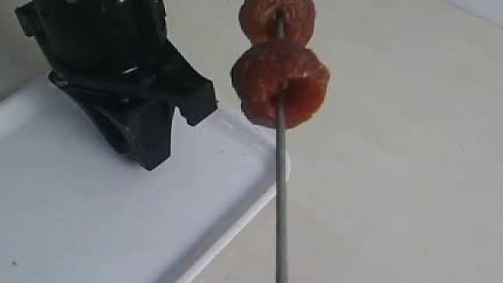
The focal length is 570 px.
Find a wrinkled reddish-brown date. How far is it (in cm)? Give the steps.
Pixel: (275, 66)
Edge pixels: (247, 52), (311, 116)
Span in pixels = sqrt((311 - 247)^2 + (116 - 52)^2) = 91 px
Physical span: about 2.1 cm
Depth = focal length * physical span / span in pixels = 570 * 2.1 / 91 = 13.2 cm
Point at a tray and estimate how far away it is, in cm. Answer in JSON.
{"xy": [49, 247], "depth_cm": 36.8}
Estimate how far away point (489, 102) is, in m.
0.497
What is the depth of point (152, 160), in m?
0.390
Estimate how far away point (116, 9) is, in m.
0.298
